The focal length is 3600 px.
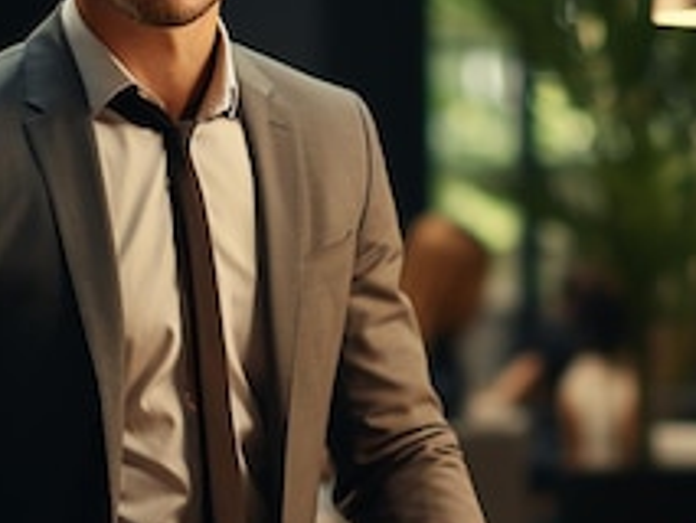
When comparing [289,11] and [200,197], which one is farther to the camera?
[289,11]

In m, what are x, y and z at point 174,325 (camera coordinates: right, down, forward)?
(-0.16, 0.06, 3.36)

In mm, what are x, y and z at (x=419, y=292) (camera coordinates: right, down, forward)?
(186, 80, 9341)

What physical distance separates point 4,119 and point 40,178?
69mm

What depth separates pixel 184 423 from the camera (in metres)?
3.34

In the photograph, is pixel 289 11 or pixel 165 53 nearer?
pixel 165 53

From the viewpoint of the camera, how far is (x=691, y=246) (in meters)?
9.65

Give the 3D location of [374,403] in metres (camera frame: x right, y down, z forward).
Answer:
(0.03, 0.14, 3.62)

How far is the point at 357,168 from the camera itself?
361cm

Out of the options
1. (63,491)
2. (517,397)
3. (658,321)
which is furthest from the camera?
(517,397)

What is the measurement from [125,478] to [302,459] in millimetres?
184

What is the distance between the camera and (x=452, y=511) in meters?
3.57

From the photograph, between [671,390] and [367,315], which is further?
[671,390]

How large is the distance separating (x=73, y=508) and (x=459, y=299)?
608 cm

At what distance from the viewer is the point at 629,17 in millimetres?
9621

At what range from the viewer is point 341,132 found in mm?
3599

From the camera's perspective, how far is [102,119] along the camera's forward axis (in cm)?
344

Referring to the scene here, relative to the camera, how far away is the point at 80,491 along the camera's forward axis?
3256 millimetres

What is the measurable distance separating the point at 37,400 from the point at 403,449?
479 millimetres

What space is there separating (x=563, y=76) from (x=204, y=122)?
6315 mm

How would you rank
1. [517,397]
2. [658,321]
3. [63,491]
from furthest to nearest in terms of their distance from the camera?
[517,397] → [658,321] → [63,491]

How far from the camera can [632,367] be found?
9683 millimetres

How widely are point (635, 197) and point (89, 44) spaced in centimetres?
631
